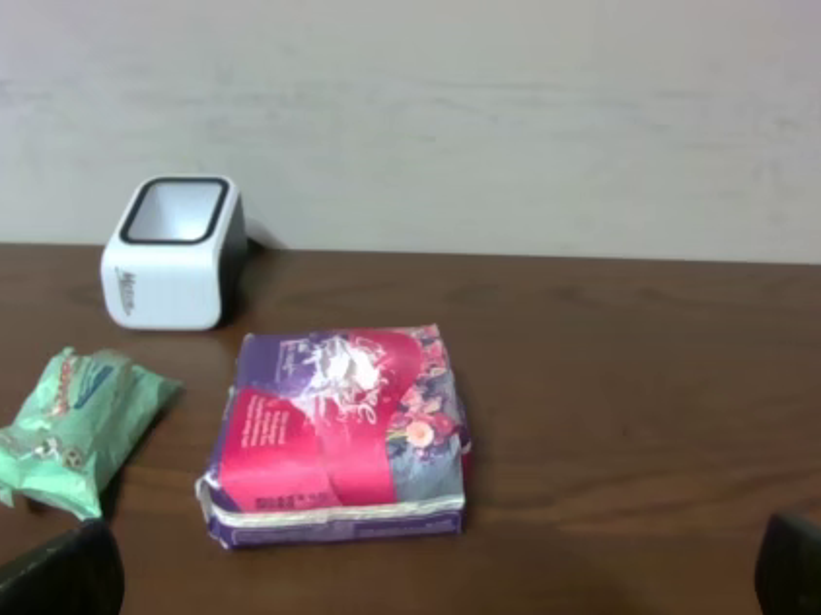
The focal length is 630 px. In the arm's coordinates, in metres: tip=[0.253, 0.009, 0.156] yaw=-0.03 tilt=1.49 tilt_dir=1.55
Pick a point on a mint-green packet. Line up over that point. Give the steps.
Mint-green packet: at (53, 456)
Spot straight below the gripper: below the picture
Error right in the picture ≈ -0.190 m
Error up in the picture ≈ 0.176 m
Picture right, in the arm's axes = (cos(yaw), sin(yaw)) = (cos(-0.03), sin(-0.03)) = (1.000, -0.030)
Picture up, in the arm's axes = (-sin(yaw), cos(yaw)) = (0.030, 1.000)
Move = error right × picture right + error up × picture up = -0.190 × (1.000, -0.030) + 0.176 × (0.030, 1.000) = (-0.185, 0.182) m
Target = tip + move = (0.253, 0.009) + (-0.185, 0.182) = (0.068, 0.191) m
Distance to move = √((-0.185)² + 0.182²) = 0.260 m
Lined up before moving (within 0.02 m)? 0.260 ≥ 0.02, so no
